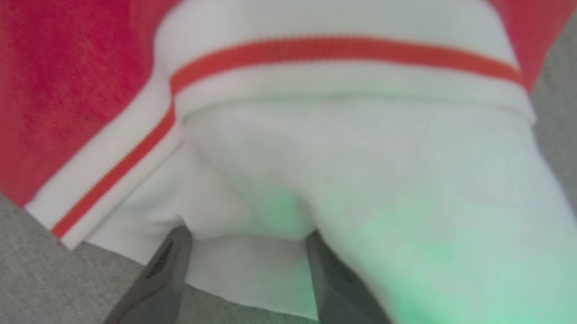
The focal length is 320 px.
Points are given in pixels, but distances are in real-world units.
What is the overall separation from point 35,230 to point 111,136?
0.037 meters

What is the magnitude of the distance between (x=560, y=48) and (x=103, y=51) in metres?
0.192

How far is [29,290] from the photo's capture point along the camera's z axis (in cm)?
8.6

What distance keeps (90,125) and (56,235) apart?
0.036m

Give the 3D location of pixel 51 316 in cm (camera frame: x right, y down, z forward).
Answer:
(-7.4, 4.9, 8.8)

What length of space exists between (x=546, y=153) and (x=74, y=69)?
18.9 cm

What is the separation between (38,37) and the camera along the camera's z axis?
0.284ft

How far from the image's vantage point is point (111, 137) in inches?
3.57

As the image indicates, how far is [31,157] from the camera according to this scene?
87mm

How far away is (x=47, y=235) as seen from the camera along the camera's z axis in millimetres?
88

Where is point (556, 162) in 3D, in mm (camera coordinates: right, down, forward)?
(118, 1, 156)

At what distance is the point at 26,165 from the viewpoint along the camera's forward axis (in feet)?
0.283

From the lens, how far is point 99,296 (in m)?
0.091

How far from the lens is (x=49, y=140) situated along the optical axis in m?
0.089

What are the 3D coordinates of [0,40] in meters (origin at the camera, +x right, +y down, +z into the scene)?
(-0.084, -0.036, 0.083)

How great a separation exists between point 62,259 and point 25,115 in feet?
0.148

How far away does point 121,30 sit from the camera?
0.303 feet

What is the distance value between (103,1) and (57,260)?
3.16 inches
